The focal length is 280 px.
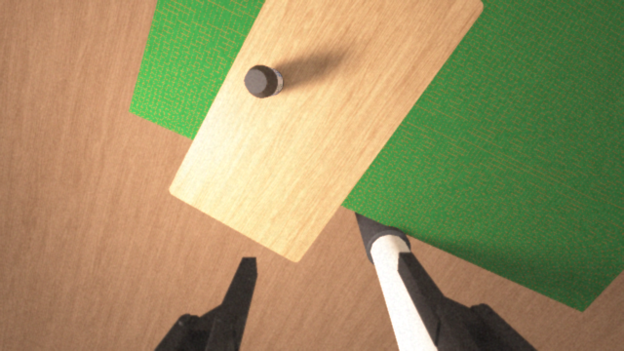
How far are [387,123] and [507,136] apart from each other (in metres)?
0.221

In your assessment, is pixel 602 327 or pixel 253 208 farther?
pixel 602 327

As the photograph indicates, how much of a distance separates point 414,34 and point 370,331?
55.20 inches

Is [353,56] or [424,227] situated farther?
[424,227]

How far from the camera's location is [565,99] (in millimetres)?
498

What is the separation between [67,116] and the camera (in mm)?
1131

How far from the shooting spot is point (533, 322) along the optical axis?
1396mm

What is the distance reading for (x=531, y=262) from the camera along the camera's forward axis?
1.963 feet

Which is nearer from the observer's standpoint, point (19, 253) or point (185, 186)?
point (185, 186)

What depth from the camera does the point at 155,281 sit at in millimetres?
1364

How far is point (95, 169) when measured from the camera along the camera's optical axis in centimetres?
119.6

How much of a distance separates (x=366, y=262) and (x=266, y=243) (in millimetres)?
835

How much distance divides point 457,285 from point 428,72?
119.9cm

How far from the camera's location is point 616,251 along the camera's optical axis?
58.6cm

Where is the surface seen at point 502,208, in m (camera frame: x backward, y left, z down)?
(-0.562, -0.376, 0.064)

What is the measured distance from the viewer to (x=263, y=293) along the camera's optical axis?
1374 mm

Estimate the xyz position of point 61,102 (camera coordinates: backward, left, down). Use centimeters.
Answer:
(-111.5, 97.9, -28.4)

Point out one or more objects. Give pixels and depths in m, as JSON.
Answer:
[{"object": "bottle", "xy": [263, 81], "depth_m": 0.376}]
